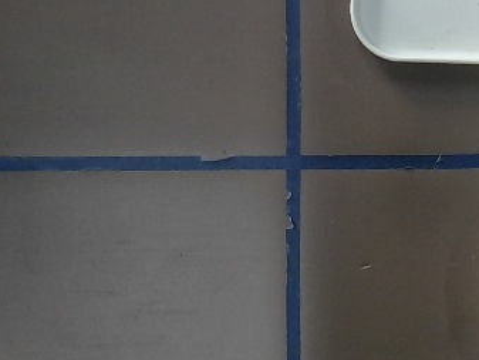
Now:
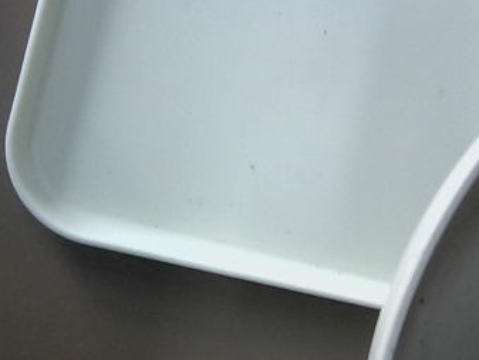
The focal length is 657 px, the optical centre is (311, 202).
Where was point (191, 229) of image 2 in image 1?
[450, 46]
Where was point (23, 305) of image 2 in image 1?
[370, 106]
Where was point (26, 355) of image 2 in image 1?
[377, 133]
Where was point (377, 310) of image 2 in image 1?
out of view
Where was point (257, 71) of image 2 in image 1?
out of view
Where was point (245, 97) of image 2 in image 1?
out of view
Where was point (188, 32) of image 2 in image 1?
out of view
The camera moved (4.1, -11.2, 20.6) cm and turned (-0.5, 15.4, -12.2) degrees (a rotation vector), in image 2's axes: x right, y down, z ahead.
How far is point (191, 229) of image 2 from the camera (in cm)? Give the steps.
Match in image 1: (450, 46)
Lens distortion: small
Without the rotation = (450, 46) rotated by (0.5, -15.4, 12.2) degrees = (302, 58)
Parallax in y = 58 - 229 = -171 px
Pixels from centre = 58 - 202 = -144 px
Depth = (focal length * move down - pixels from centre * move ahead) / parallax = (657 * (-11.2) - (-144) * 20.6) / (-171) = (-7358.4 - (-2966.4)) / (-171) = -4392 / (-171) = 25.7 cm
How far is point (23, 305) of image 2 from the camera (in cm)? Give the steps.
Match in image 1: (370, 106)
Lens distortion: small
Without the rotation = (370, 106) rotated by (0.5, -15.4, 12.2) degrees = (213, 95)
Parallax in y = 95 - 305 = -210 px
Pixels from centre = 95 - 202 = -107 px
Depth = (focal length * move down - pixels from centre * move ahead) / parallax = (657 * (-11.2) - (-107) * 20.6) / (-210) = (-7358.4 - (-2204.2)) / (-210) = -5154.2 / (-210) = 24.5 cm
